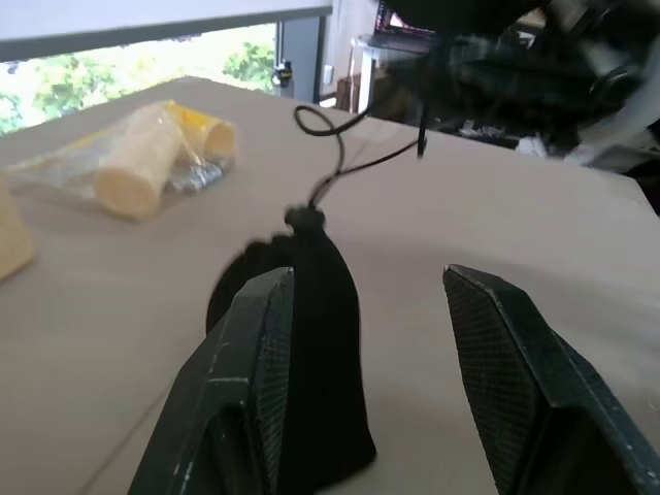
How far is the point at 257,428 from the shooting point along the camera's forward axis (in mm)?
63

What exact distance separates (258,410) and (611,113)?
15.7 cm

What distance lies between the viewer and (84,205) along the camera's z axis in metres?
0.387

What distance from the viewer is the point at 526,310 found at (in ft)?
0.237

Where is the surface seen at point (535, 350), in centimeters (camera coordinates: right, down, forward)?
(3.3, 1.6, 6.5)

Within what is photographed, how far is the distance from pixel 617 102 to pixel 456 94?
5.5cm

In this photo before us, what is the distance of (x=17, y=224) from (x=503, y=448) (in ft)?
1.141

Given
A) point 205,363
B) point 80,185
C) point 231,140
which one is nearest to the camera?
point 205,363

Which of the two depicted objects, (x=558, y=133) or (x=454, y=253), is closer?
(x=558, y=133)

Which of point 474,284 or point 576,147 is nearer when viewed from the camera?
point 474,284

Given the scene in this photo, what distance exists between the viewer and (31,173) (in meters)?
0.377

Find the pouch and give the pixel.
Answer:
[319,360]

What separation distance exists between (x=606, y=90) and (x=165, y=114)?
39.4 cm

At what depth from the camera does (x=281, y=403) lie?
2.90 inches

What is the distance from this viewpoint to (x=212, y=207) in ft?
1.334

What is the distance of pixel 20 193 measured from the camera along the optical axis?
38.7cm

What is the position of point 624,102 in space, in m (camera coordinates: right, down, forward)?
(0.102, -0.051, 0.140)

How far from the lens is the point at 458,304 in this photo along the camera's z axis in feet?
0.311
